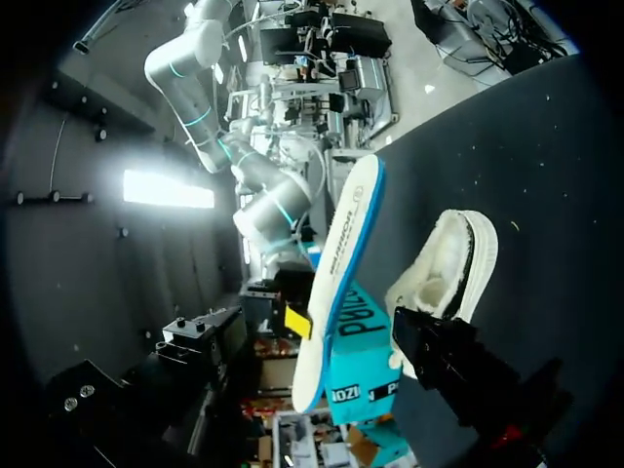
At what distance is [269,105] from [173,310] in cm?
345.7

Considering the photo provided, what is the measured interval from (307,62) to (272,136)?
0.962 m

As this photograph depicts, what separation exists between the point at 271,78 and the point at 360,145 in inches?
53.44

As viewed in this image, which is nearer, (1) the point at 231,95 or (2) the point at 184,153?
(1) the point at 231,95

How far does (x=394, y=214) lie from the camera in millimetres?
410

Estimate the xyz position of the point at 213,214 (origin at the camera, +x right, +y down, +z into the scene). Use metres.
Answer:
(-2.546, -0.627, 4.511)

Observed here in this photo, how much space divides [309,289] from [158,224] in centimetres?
330.7

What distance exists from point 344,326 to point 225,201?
523.1cm

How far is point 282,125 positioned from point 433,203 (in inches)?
146.97

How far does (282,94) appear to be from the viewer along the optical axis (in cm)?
166.3

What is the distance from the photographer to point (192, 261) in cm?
361.1

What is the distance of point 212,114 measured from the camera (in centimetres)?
45.2

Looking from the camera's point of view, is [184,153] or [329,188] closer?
[329,188]

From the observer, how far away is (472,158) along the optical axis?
182 mm

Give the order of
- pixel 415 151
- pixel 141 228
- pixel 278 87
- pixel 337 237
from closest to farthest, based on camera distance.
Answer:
1. pixel 337 237
2. pixel 415 151
3. pixel 278 87
4. pixel 141 228

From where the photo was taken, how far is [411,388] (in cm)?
31.4

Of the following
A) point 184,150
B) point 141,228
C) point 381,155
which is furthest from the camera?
point 184,150

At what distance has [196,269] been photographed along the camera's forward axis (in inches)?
148.09

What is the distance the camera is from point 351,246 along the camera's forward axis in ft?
0.420

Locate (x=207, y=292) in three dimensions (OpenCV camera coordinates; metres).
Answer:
(-2.579, 1.211, 4.191)

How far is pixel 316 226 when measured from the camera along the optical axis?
6.115 feet

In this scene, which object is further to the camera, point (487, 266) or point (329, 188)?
point (329, 188)

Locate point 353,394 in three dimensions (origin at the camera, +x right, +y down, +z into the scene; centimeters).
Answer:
(7.9, 34.5, 36.1)
